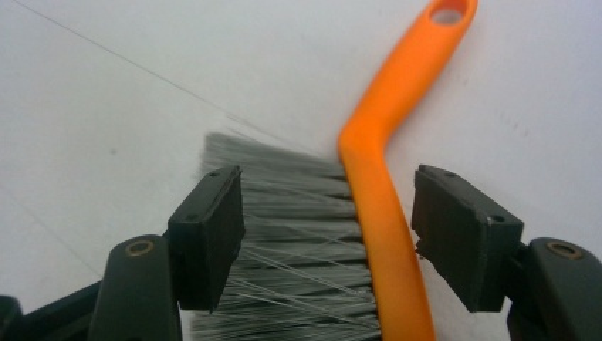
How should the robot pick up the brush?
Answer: Grasp it firmly by its handle.
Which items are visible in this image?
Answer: A brush with an orange handle and grey bristles lies on a pale surface, between the dark jaws of a gripper.
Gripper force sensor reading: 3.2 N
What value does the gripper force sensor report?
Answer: 3.2 N
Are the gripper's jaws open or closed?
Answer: The gripper's jaws are open.
The grey bristles seen at x=284, y=235 to the orange handle seen at x=386, y=213, how far? Measure in m.
Answer: The orange handle seen at x=386, y=213 lies at a distance from the grey bristles seen at x=284, y=235 of about 0.036 meters.
